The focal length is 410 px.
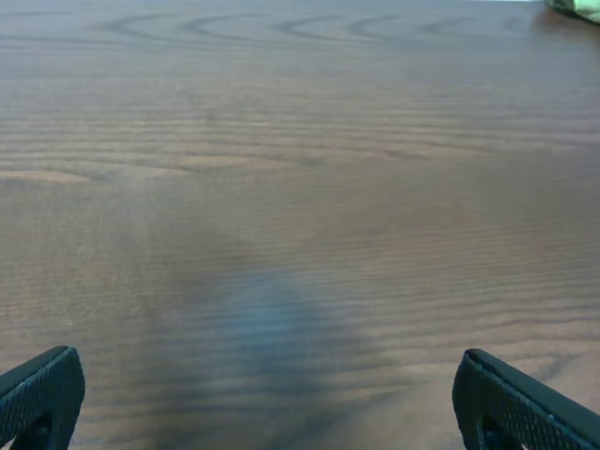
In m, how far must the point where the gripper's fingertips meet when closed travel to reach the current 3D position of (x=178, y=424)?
0.129

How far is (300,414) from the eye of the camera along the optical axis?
0.680 feet

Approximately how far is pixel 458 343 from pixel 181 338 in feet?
0.532

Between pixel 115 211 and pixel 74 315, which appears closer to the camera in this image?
pixel 74 315

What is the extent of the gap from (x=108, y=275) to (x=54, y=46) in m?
0.297

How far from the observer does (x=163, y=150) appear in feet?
1.042

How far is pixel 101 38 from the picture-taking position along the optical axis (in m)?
0.418

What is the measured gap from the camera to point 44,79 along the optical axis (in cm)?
35.5

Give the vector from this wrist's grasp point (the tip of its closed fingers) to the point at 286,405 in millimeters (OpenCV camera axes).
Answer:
(2, 59, 114)

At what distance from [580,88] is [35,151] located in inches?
22.56

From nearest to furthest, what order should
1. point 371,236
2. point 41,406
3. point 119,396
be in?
point 41,406
point 119,396
point 371,236

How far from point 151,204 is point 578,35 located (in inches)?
25.19

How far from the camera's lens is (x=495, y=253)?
302 millimetres

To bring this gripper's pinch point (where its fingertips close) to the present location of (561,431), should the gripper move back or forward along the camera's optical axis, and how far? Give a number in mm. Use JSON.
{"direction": "back", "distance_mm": 29}

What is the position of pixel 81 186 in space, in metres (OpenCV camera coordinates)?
(-0.158, -0.028, 0.280)

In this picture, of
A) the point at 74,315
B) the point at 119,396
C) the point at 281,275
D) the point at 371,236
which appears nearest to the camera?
the point at 119,396

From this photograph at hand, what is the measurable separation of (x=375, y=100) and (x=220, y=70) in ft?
0.523

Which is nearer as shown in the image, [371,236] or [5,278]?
[5,278]

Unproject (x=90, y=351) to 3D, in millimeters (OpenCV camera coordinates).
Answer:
(-112, 68, 208)

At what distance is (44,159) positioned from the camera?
292 millimetres

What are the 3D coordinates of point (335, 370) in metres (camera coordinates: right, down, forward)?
(0.019, 0.080, 0.225)

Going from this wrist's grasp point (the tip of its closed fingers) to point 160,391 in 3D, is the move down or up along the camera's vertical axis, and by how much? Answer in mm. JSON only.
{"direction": "down", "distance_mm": 52}

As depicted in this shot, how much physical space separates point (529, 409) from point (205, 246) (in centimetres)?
21.8

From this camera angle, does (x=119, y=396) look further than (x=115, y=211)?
No

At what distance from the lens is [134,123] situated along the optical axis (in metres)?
0.334

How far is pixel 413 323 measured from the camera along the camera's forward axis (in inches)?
9.97

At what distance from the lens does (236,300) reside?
0.243 m
